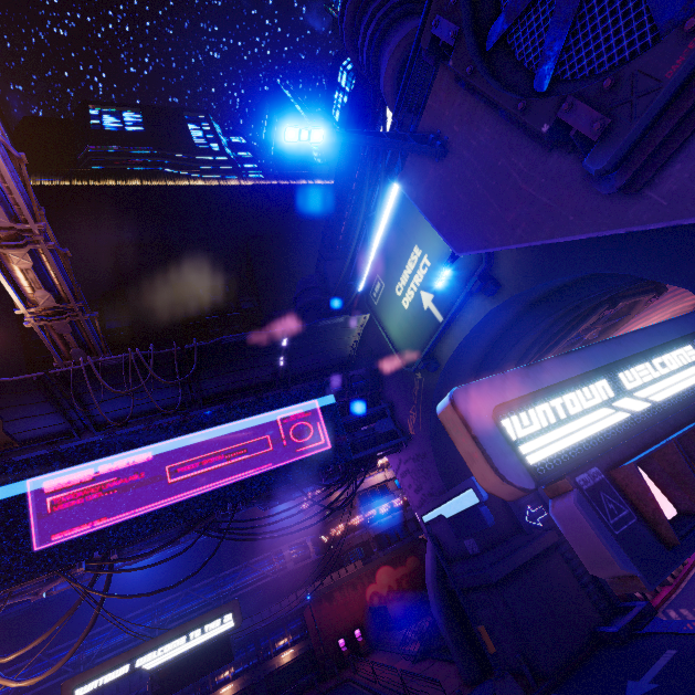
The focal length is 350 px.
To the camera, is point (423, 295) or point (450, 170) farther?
point (423, 295)

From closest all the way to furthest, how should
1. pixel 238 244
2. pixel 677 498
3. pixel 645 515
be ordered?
pixel 645 515, pixel 677 498, pixel 238 244

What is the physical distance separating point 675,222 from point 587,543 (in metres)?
4.02

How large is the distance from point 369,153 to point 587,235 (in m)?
12.2

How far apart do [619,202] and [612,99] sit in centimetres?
142

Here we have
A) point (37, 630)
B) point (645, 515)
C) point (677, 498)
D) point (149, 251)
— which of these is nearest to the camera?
point (645, 515)

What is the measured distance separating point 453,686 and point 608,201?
2206 cm

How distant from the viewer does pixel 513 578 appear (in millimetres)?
15609

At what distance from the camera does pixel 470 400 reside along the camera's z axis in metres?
2.81

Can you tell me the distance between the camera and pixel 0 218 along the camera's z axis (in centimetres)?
1479

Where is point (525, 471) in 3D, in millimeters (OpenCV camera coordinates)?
(1276, 888, 2539)

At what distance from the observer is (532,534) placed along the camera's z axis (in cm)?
1716

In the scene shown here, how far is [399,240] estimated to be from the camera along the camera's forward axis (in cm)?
1627

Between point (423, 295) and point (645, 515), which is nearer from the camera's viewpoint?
point (645, 515)

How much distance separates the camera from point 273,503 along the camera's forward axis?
18.6 meters

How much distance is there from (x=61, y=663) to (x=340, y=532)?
28265mm

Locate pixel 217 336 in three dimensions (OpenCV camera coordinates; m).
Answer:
(-28.31, -2.38, 76.69)

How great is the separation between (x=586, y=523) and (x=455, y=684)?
21.4 meters

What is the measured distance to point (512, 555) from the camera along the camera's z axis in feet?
52.5

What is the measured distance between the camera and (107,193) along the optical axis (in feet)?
219

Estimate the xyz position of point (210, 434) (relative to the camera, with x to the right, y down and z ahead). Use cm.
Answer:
(-633, 404, 1631)

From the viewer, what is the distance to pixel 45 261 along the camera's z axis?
17.3 metres
